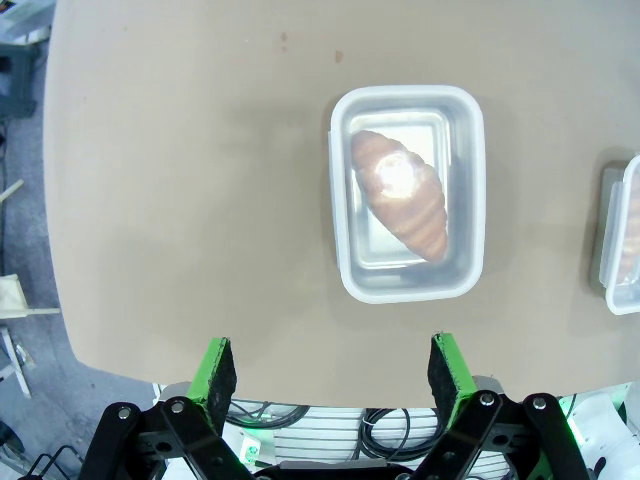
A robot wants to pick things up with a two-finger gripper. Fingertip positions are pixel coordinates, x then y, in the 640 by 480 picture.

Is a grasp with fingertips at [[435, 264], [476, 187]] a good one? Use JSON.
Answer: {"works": false, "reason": "slips"}

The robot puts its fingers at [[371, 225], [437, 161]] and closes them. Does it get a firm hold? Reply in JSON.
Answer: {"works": true}

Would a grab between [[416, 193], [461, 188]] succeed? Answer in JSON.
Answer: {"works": false, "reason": "misses"}

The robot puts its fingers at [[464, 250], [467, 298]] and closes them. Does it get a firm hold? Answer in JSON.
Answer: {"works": false, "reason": "finger_hits_object"}

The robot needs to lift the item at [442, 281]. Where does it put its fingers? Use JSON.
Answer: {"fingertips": [[447, 183], [490, 183]]}

